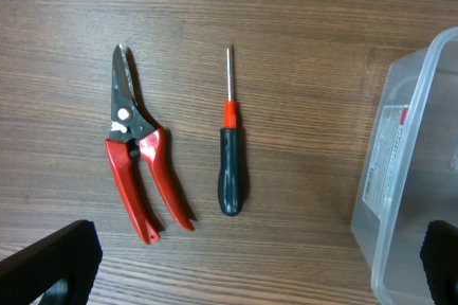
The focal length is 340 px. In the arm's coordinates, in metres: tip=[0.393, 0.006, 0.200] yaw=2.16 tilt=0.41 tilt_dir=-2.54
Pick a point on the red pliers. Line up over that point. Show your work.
Red pliers: at (134, 140)
Going straight down, the gripper lands at: (263, 142)
Error right in the image ≈ -0.111 m
Error up in the image ≈ 0.001 m
Image right, in the arm's axes = (cos(yaw), sin(yaw)) = (cos(2.16), sin(2.16)) = (-0.556, 0.831)
Image up, in the arm's axes = (-sin(yaw), cos(yaw)) = (-0.831, -0.556)
Move = error right × image right + error up × image up = -0.111 × (-0.556, 0.831) + 0.001 × (-0.831, -0.556) = (0.061, -0.093) m
New position = tip + move = (0.393, 0.006) + (0.061, -0.093) = (0.454, -0.087) m
Distance to move = √(0.061² + (-0.093)²) = 0.111 m
Lined up to begin with (within 0.02 m)? 0.111 ≥ 0.02, so no
